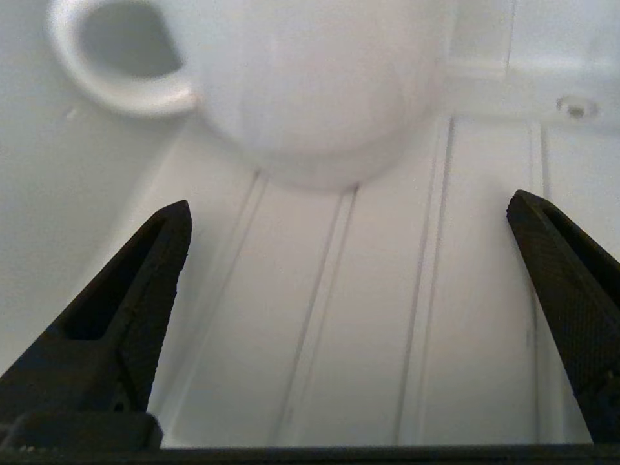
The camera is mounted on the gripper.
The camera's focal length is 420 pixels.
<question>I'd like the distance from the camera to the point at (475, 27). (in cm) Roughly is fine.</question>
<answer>Approximately 16 cm.</answer>
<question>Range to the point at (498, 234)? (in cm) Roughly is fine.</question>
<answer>I'd estimate 13 cm.</answer>
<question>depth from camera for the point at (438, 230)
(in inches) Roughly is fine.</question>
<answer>That's 5 in.</answer>
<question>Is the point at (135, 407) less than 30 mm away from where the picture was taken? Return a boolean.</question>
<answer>false</answer>
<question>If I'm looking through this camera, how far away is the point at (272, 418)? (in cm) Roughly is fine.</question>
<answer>Somewhere near 11 cm.</answer>
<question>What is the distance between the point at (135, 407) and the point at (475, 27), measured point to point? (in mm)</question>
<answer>Close to 168 mm.</answer>
